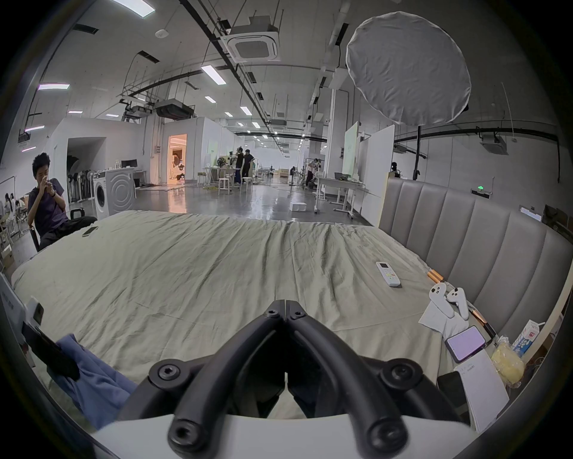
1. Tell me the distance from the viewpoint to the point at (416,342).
Approx. 25 centimeters
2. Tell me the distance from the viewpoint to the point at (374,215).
Approx. 270 centimeters
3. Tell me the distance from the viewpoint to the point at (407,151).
Approx. 679 centimeters
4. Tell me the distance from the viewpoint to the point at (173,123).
Approx. 530 centimeters
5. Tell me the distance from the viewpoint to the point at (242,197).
Approx. 437 centimeters
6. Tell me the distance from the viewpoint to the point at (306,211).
Approx. 344 centimeters
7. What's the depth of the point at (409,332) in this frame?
Approx. 28 centimeters
